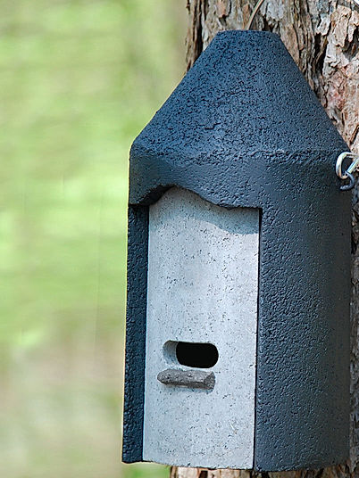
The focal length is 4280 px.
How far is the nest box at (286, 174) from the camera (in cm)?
293.8
